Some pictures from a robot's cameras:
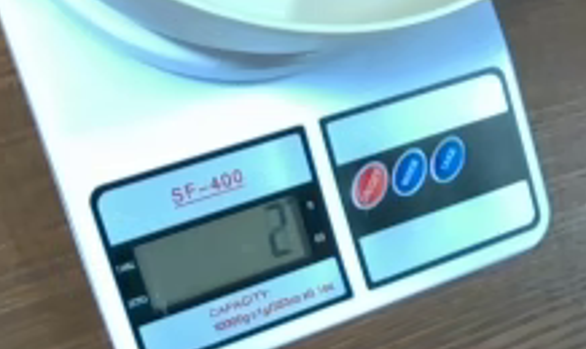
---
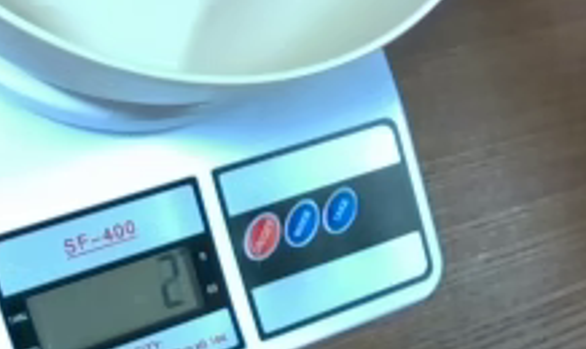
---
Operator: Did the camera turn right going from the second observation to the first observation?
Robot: no
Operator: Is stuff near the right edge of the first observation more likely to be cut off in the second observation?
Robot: no
